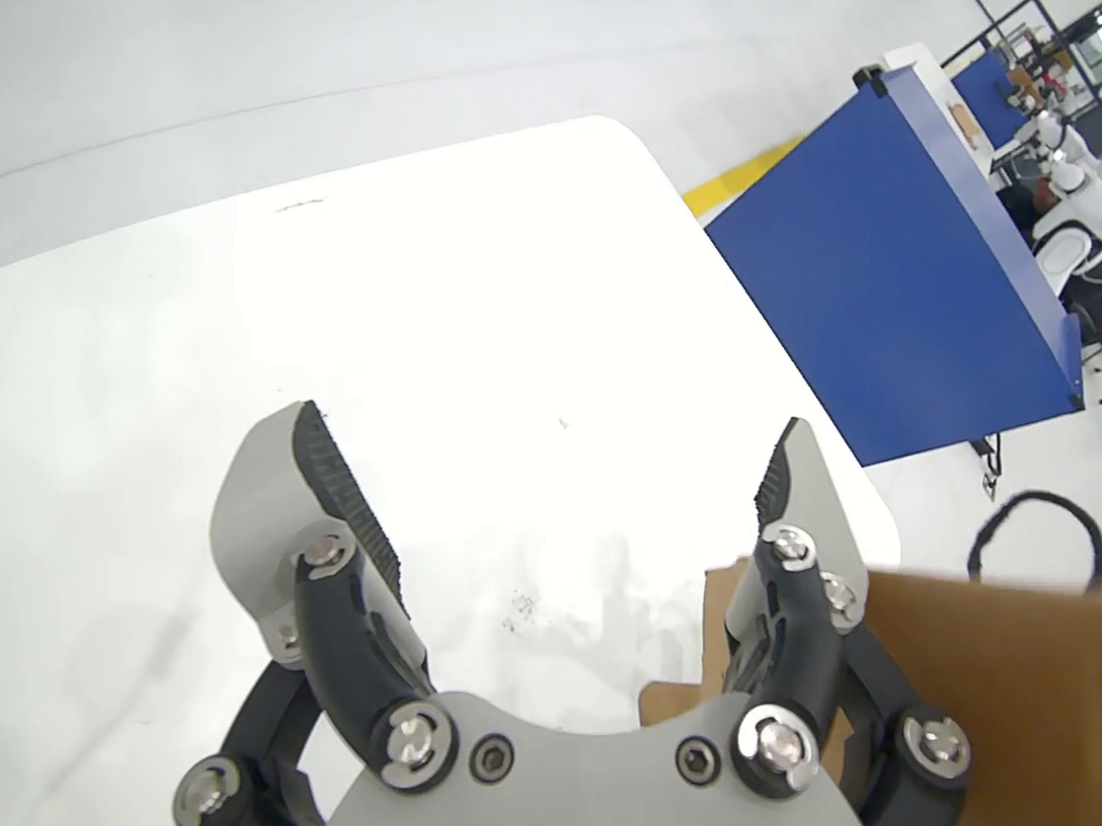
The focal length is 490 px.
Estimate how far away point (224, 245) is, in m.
0.272
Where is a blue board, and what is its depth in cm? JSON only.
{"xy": [874, 248], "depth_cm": 79.2}
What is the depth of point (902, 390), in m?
0.890
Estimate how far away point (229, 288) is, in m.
0.267
